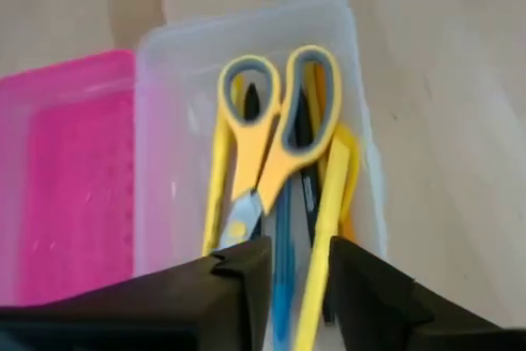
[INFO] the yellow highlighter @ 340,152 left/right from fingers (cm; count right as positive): +3.6
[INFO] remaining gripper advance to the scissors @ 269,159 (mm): 101
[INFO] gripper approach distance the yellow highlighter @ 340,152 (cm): 9.8
